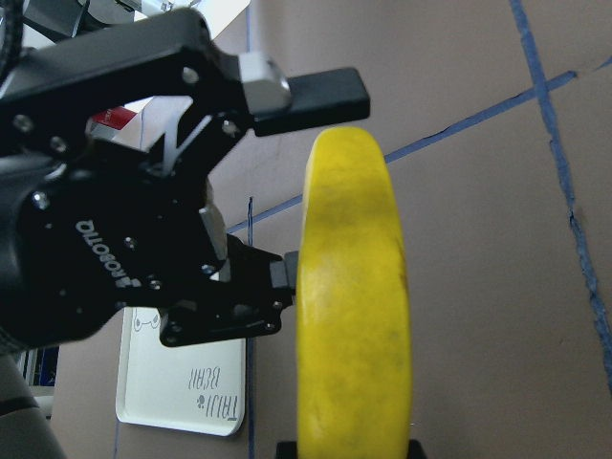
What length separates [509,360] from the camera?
34.5 cm

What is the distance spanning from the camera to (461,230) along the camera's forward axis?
15.58 inches

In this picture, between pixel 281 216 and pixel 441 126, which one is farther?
pixel 281 216

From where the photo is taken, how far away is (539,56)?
1.231 ft

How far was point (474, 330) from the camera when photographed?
1.211 feet

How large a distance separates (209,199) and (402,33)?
0.404m

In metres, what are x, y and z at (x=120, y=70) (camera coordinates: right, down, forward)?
(-0.055, -0.046, 0.129)

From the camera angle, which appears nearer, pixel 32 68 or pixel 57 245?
pixel 32 68

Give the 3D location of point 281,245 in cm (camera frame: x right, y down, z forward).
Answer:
(-3.3, 2.2, 57.3)

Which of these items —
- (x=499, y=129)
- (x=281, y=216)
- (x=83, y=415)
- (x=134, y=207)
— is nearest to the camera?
(x=134, y=207)

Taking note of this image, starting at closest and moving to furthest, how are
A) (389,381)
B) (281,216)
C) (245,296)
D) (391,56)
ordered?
(389,381) → (245,296) → (391,56) → (281,216)

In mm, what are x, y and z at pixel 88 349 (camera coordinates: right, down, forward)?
(-485, 269, 980)

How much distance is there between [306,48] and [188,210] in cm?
51.1

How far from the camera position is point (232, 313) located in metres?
0.236

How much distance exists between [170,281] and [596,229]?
11.70 inches

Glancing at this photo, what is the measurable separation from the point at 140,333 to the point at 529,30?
75.1 cm

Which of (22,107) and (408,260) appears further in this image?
(408,260)

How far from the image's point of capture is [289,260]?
0.243 meters

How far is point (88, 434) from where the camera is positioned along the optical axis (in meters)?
0.888

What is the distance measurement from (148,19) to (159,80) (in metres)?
0.022

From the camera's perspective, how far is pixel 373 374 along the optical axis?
12.3 cm

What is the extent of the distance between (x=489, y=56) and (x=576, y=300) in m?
0.232

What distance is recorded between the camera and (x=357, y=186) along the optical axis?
0.500ft
